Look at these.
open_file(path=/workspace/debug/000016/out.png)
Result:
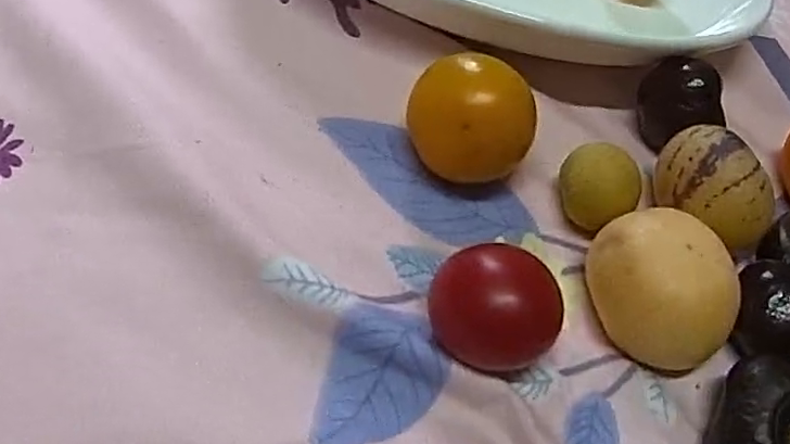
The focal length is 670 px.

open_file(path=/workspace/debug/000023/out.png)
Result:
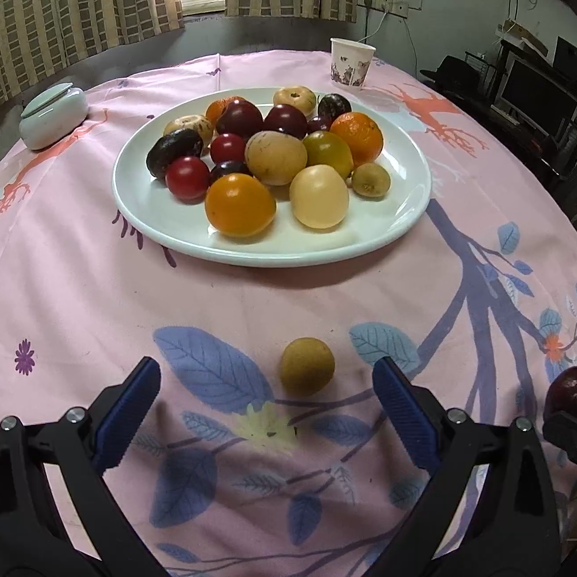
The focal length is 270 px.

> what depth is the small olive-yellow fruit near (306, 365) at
Its depth is about 114 millimeters.
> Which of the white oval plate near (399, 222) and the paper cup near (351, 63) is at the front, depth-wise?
It's the white oval plate.
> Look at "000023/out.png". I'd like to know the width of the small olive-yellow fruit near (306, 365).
25 millimeters wide.
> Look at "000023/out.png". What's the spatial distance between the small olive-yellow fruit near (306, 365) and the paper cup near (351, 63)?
My estimate is 421 millimeters.
